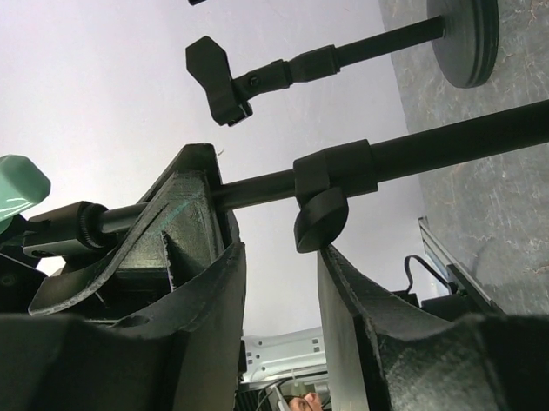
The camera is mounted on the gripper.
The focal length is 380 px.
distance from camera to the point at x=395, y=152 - 0.143m
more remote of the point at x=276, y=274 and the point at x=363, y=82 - The point at x=276, y=274
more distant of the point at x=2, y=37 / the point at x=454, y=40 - The point at x=2, y=37
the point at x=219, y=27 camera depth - 0.735m
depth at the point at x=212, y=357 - 0.079m
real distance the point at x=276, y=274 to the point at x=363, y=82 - 0.436m
